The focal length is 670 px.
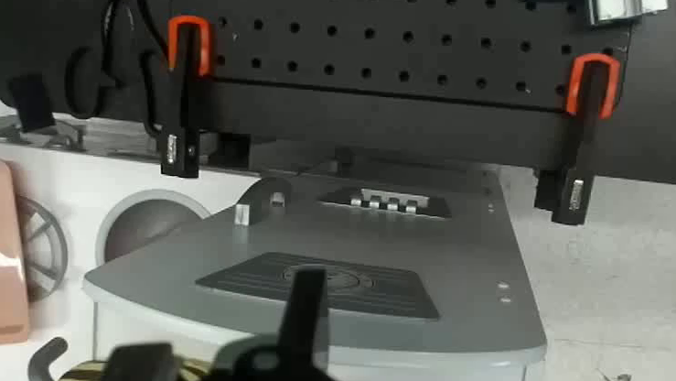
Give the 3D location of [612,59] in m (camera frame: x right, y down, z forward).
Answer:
(0.173, -0.083, 0.416)

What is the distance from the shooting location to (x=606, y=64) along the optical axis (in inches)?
16.30

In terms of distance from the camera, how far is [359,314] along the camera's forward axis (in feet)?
1.129

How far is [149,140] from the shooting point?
940 millimetres

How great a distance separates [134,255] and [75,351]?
43.6cm

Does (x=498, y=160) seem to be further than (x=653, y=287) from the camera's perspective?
No

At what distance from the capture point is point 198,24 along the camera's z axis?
0.474 meters

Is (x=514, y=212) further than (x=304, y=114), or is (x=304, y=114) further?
(x=514, y=212)

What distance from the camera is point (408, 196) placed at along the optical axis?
70.4 cm

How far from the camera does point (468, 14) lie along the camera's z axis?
0.438 m

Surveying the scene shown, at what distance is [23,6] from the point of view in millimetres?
516

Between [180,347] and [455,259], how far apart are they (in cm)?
19.9

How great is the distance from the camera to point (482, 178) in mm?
944

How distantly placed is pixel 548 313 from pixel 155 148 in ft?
2.156

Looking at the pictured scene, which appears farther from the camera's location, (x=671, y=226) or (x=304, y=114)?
(x=671, y=226)

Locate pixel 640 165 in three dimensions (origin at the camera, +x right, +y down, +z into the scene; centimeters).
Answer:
(20.2, -1.7, 43.5)

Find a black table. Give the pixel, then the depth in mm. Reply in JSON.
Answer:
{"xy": [375, 93], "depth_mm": 467}

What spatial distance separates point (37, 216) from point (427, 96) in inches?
21.39
